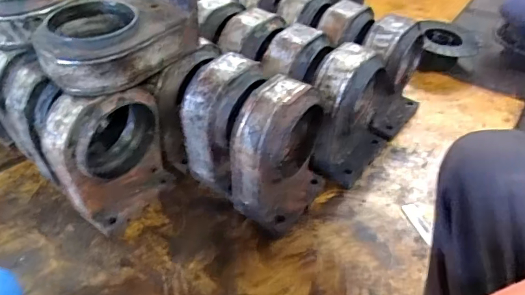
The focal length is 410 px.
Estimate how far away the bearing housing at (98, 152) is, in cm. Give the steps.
Edges: (105, 96), (105, 234)
Actual size ≈ 29.9 cm
Size in the image = 234 − 96 = 138 px
Depth = focal length × actual size ÷ size in the image = 410 × 29.9 ÷ 138 = 88.8 cm
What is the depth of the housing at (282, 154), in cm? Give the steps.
Edges: (276, 74), (276, 234)
Actual size ≈ 35.6 cm
Size in the image = 234 − 74 = 160 px
Depth = focal length × actual size ÷ size in the image = 410 × 35.6 ÷ 160 = 91.2 cm
